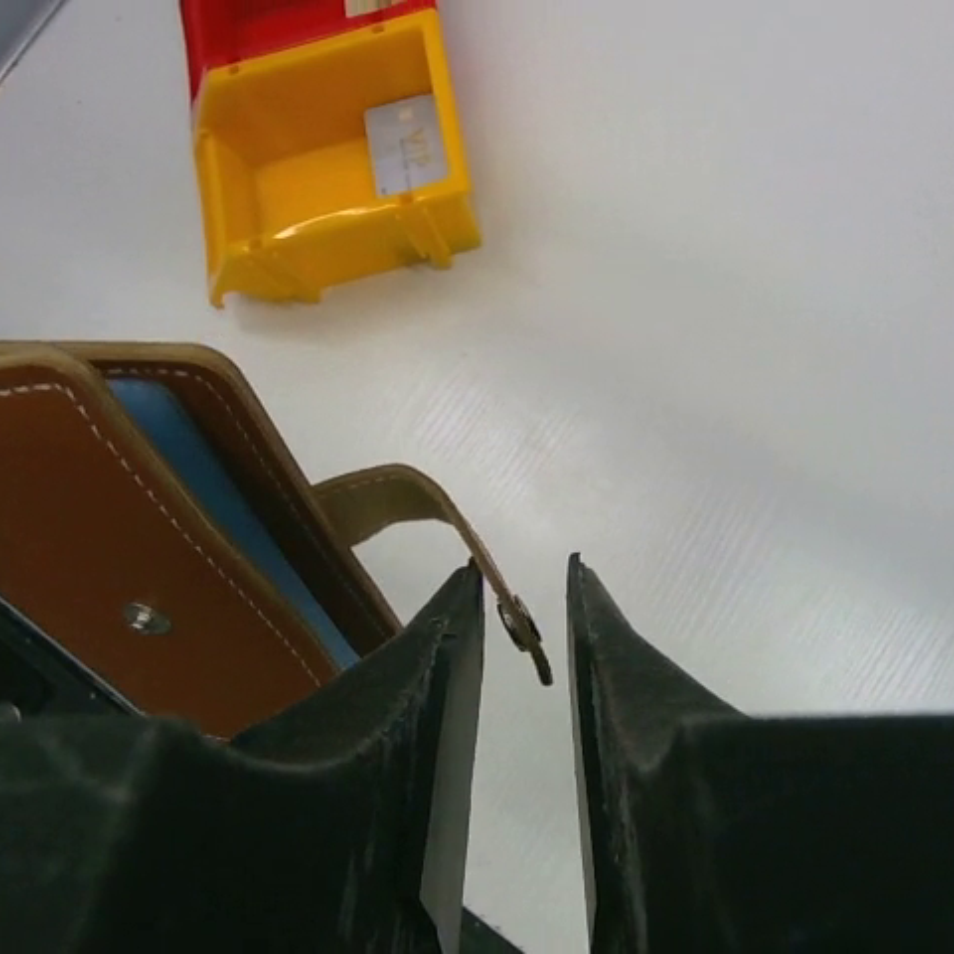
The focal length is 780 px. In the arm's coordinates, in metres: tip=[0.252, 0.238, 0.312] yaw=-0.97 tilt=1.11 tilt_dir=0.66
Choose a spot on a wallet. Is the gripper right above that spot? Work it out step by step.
Wallet: at (116, 487)
Going straight down, the gripper lands at: (614, 639)
Offset right in the picture ≈ -0.047 m
Offset up in the picture ≈ 0.009 m
Picture right, in the arm's axes = (cos(yaw), sin(yaw)) = (cos(-0.97), sin(-0.97)) = (0.565, -0.825)
Picture up, in the arm's axes = (-sin(yaw), cos(yaw)) = (0.825, 0.565)
Move = offset right * picture right + offset up * picture up = -0.047 * (0.565, -0.825) + 0.009 * (0.825, 0.565) = (-0.019, 0.044) m
New position = tip + move = (0.252, 0.238) + (-0.019, 0.044) = (0.233, 0.282) m
Distance to move = sqrt((-0.019)^2 + 0.044^2) = 0.048 m
Lined up (within 0.02 m)? 0.048 >= 0.02, so no
